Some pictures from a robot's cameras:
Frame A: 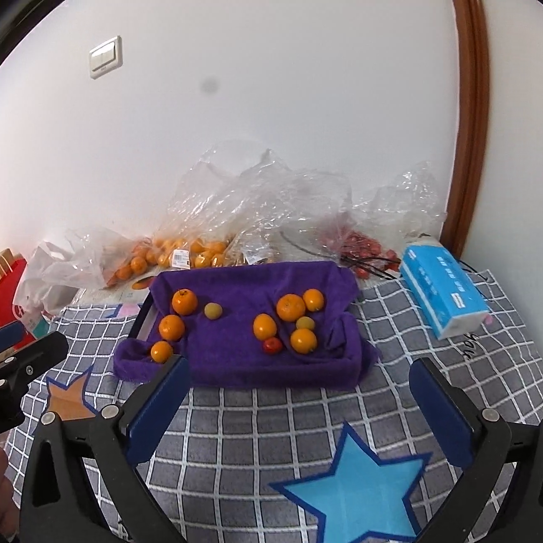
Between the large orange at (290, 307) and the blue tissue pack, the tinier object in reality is the large orange.
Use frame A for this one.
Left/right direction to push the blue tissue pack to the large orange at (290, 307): left.
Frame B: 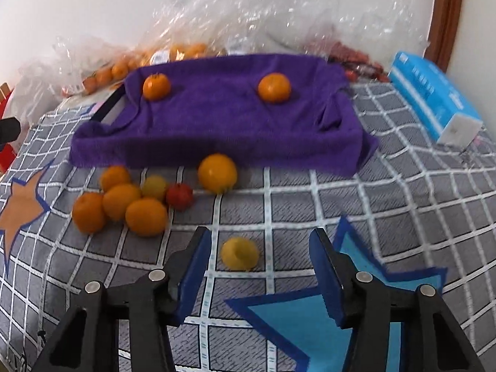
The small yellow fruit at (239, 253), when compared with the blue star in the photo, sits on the left.
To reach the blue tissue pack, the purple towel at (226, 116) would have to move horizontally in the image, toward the right.
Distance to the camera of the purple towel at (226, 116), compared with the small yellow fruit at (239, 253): farther.
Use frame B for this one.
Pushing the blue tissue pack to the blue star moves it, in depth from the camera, closer
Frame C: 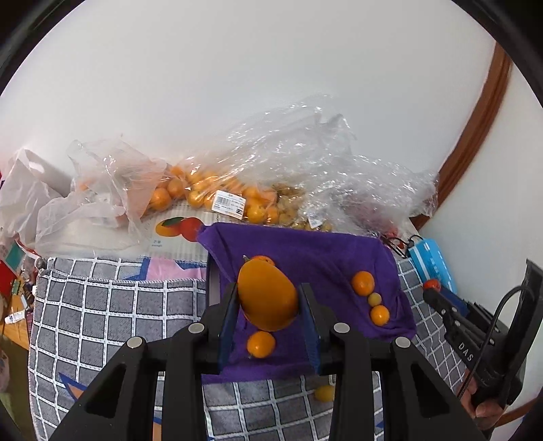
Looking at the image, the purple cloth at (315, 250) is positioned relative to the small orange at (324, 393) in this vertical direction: up.
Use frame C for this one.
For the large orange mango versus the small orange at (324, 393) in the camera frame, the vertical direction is up.
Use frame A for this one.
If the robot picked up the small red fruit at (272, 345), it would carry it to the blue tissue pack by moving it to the right in the frame.
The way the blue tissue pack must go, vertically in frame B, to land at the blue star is down.
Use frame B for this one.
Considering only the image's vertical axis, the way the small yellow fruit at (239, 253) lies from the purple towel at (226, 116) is down.
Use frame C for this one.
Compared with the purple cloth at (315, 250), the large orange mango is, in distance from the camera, closer.
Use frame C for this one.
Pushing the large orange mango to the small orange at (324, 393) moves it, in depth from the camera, farther
